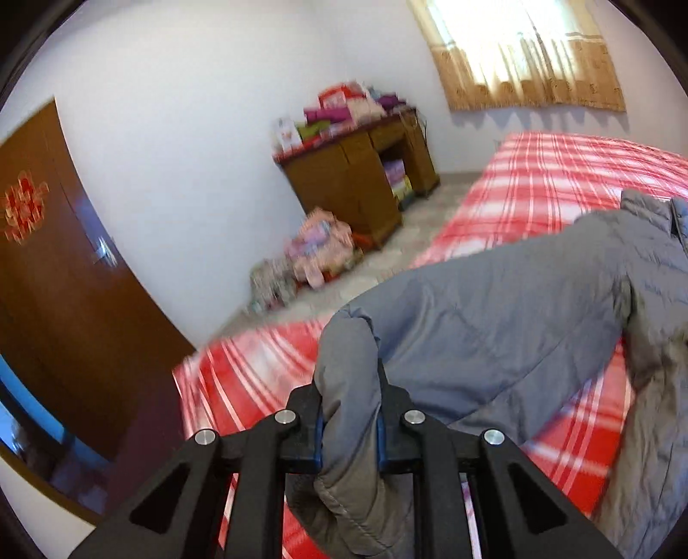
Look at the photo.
> Checking: how far is point (233, 409) from my camera right now in millimeters? Tell me briefly.
The distance between the lens and point (233, 409) is 301 mm.
> how far point (373, 234) from point (182, 98)
Measure in millimeters. Tell me briefly.
The direct distance between point (373, 234) and point (182, 98) works out to 1545 mm.
> does point (373, 234) sit closer to the lens than point (476, 176) does
yes
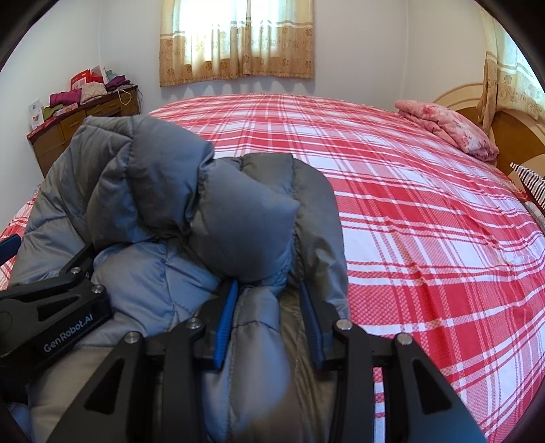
> Checking: how far is point (267, 115) from my camera right now in millimeters? Tell me briefly.
The distance between the lens and point (267, 115) is 512 mm.
> how far point (172, 320) from point (436, 215)
Measure in millimeters. Tell me briefly.
The direct distance between point (172, 320) and point (436, 215) works out to 294 mm.
> does point (350, 104) sit closer to the lens than point (172, 320) does
no
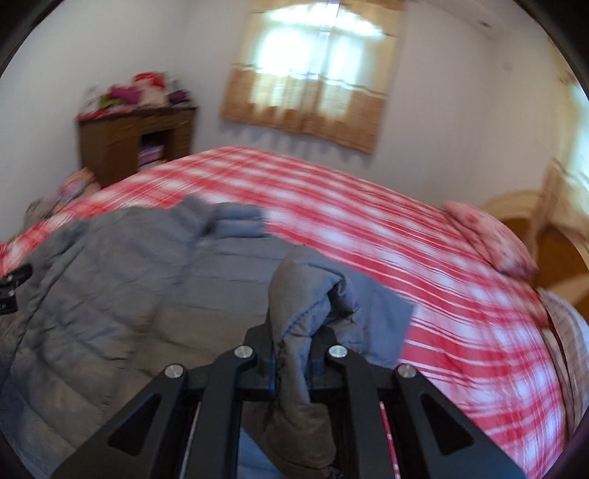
> Checking: how far is point (370, 137) from my camera right now in millimeters? Tell me briefly.
The distance between the lens and point (370, 137) is 1704 mm.
> how far point (370, 137) from point (163, 121)
Measure in millimeters. Tell me briefly.
The direct distance between point (370, 137) and point (163, 121) works out to 1812 mm.
> does point (388, 129) sit closer to the lens than point (408, 278) does
no
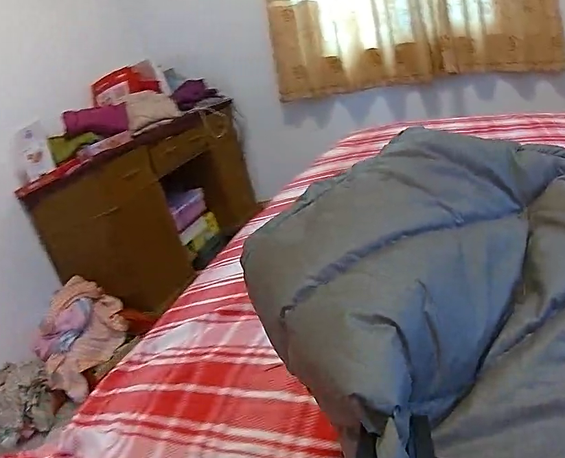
> Checking: how far is point (200, 169) from my camera right now in millimeters? Tell me briefly.
The distance between the lens and point (200, 169) is 2208 mm.
> how far point (301, 166) from point (147, 142)
Measure in millimeters. Tell me briefly.
The direct distance between point (301, 166) and point (147, 142) works out to 965 mm.
> does point (301, 166) sit closer to the lens than point (74, 256) does
no
